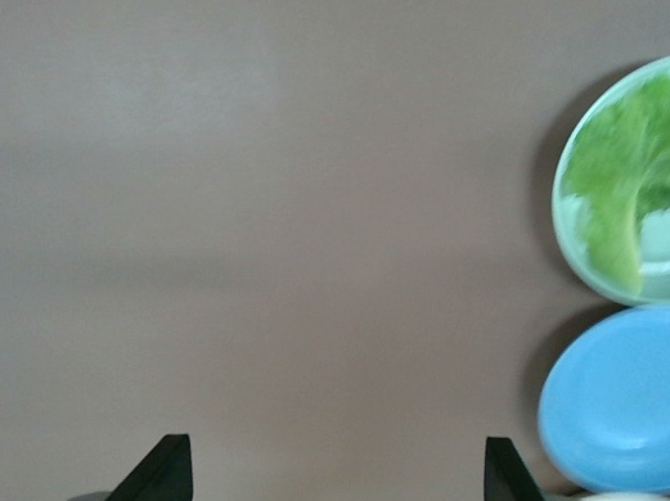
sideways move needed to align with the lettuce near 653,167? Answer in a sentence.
The sideways correction needed to align the end effector with the lettuce near 653,167 is 23.5 cm right.
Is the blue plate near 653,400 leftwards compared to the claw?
No.
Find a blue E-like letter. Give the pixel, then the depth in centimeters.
I don't see any blue E-like letter in this image.
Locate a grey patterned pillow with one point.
I can't tell, because I don't see any grey patterned pillow.
